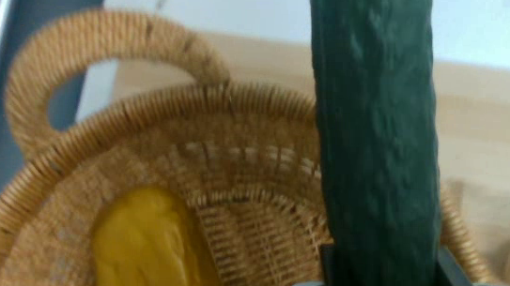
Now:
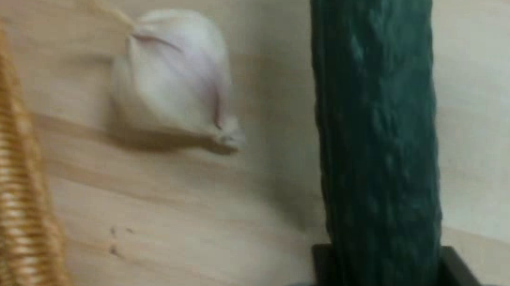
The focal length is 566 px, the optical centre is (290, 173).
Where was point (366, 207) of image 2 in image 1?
moved
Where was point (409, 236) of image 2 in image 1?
moved
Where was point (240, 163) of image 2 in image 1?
out of view
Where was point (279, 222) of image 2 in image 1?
out of view
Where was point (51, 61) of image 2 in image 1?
hidden
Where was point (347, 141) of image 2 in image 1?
moved
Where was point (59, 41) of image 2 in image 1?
hidden
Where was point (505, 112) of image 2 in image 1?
out of view
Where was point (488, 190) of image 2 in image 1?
out of view
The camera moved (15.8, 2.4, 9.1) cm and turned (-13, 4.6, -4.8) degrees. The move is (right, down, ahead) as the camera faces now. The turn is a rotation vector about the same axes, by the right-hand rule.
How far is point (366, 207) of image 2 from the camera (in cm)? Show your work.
Match in image 1: it moved, so can't triangulate
Depth by eye ≈ 15.0 cm
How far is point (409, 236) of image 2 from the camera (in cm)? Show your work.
Match in image 1: it moved, so can't triangulate
Depth by eye ≈ 15.2 cm
